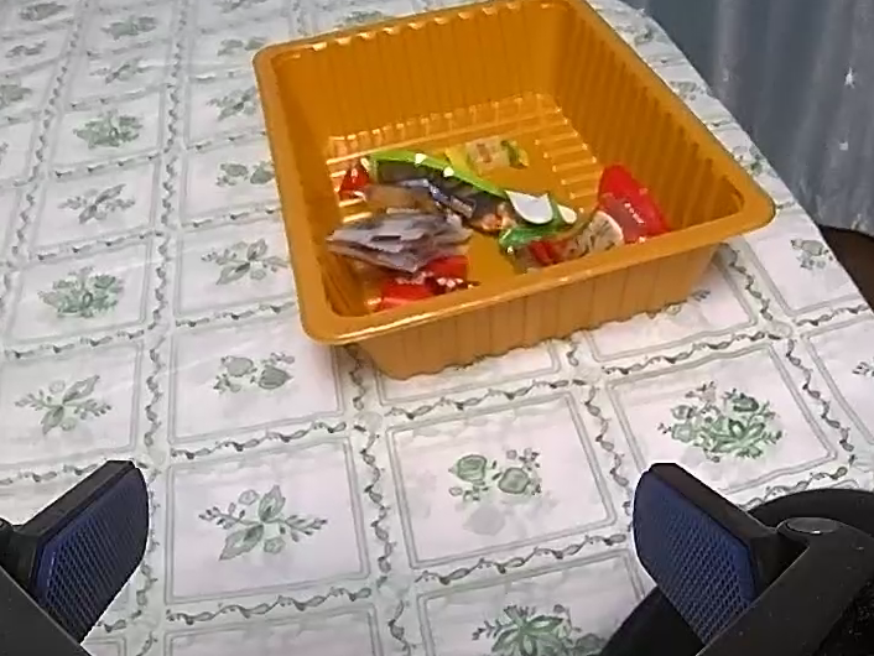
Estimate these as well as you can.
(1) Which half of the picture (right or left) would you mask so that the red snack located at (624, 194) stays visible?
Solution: left
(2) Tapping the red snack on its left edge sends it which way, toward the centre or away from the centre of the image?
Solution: away from the centre
